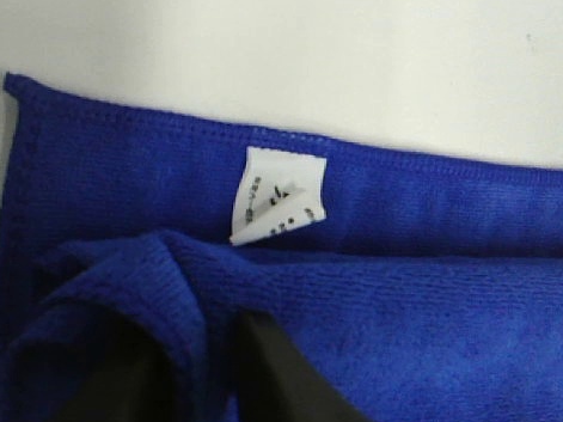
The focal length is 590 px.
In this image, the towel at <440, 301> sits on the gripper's right.
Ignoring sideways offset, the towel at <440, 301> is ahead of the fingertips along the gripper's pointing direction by 2.5 cm.
